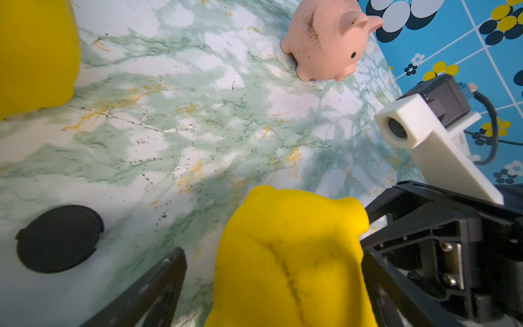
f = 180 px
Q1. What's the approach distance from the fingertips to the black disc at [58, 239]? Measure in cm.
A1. 1.4

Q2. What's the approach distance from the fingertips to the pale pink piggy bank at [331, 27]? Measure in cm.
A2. 20.7

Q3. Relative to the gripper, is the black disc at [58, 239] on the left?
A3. Yes

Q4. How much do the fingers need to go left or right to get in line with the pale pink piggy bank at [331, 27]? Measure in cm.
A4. right 7.6

